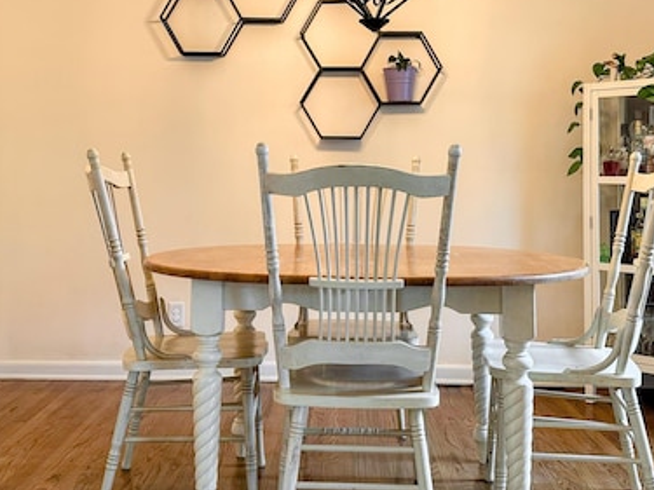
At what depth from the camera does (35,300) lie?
372 centimetres

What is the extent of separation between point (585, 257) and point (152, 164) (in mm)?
2089

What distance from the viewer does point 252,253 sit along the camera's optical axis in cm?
226

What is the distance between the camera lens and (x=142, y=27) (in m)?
3.57

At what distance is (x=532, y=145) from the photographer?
11.4 ft

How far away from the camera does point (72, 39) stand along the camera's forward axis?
142 inches

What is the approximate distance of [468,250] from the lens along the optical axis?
2.45m

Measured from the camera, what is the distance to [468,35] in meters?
3.47

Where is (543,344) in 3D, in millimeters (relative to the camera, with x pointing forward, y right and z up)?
(2260, 669, -307)

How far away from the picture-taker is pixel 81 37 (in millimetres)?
3596

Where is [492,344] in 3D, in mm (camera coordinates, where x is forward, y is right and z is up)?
(2275, 514, -307)

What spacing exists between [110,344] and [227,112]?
1.26m

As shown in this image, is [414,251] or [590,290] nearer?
[414,251]

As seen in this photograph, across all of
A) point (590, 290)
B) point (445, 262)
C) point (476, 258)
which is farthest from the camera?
point (590, 290)

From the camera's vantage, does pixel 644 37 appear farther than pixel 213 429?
Yes

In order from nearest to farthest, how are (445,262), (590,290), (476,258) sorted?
(445,262)
(476,258)
(590,290)

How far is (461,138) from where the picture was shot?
350cm

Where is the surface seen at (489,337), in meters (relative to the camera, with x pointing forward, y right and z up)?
(2.37, 0.52, -0.30)

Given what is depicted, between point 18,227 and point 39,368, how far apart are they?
689 mm

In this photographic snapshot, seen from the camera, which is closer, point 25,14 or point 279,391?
point 279,391

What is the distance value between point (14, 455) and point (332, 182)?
1.73 metres

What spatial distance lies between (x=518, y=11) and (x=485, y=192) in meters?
0.89

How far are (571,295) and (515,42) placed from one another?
125 cm
